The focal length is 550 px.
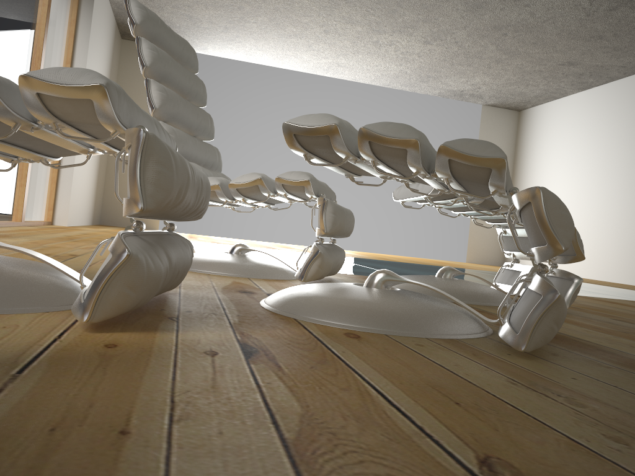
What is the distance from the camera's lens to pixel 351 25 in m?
5.88

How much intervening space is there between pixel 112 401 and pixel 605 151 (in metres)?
7.35

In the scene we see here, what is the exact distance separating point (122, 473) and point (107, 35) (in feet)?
21.4

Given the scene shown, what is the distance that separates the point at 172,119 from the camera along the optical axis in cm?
210

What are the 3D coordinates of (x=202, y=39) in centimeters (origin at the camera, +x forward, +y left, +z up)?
(689, 144, 228)

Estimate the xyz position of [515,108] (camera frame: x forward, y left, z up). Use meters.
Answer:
(8.49, -3.06, 1.74)

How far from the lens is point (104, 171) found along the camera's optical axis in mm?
7037

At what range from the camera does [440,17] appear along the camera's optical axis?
17.9 feet

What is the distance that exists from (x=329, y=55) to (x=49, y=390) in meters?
6.83

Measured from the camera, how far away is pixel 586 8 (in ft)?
16.1

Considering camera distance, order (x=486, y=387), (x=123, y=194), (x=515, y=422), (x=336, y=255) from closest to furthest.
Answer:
(x=515, y=422), (x=486, y=387), (x=336, y=255), (x=123, y=194)

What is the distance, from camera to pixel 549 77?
22.5 feet

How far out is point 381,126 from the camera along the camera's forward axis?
3.49 ft

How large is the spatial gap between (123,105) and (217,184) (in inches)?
40.4

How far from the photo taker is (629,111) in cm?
645

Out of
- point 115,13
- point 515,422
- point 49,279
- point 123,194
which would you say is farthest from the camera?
point 123,194

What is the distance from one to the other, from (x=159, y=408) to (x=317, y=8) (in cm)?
557

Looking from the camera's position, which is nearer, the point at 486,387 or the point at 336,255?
the point at 486,387

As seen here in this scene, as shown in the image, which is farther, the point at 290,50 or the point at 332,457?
the point at 290,50

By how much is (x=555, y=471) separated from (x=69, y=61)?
550cm

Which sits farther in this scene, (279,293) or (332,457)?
(279,293)

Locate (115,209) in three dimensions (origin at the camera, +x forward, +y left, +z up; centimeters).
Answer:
(719, 264, 15)

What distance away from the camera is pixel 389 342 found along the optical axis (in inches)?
38.1
